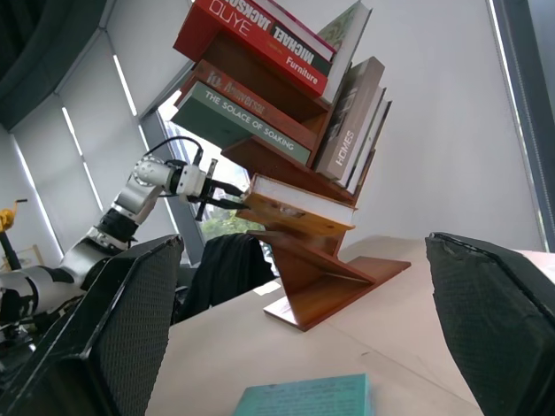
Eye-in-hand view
The depth at the point at (x=355, y=150) is 23.3 inches.
The depth at the point at (x=411, y=390) is 14.1 inches.
The depth at the point at (x=498, y=89) is 31.0 inches.
The depth at the point at (x=358, y=26) is 24.4 inches.
